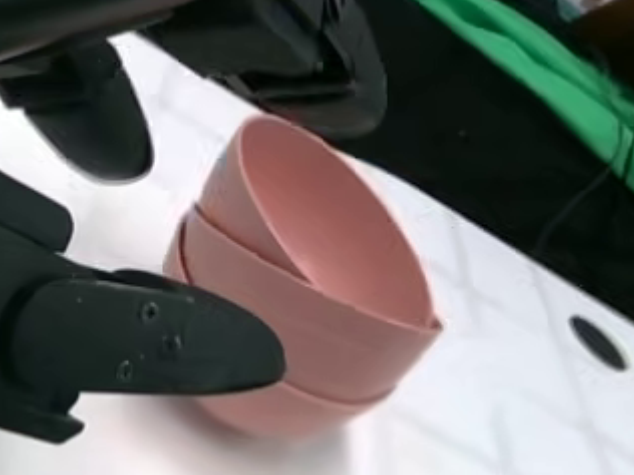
> If you measured from the camera, would the point at (161, 449) or the point at (392, 7) be closer?
the point at (161, 449)
> Is the point at (233, 117) further away from the camera than the green cloth seen at (548, 75)?
no
> Where along the depth axis is the point at (147, 75), counting from the camera?
0.556 m
